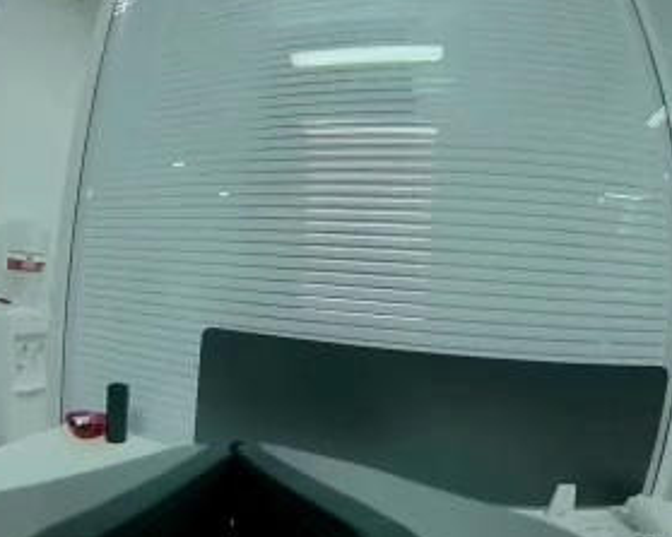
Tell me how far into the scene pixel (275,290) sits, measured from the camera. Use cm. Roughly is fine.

63

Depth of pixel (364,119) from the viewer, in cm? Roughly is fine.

63

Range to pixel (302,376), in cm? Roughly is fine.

58

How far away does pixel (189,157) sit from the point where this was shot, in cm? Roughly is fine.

67

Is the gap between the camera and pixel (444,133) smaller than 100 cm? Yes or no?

Yes

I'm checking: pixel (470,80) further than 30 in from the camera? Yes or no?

No

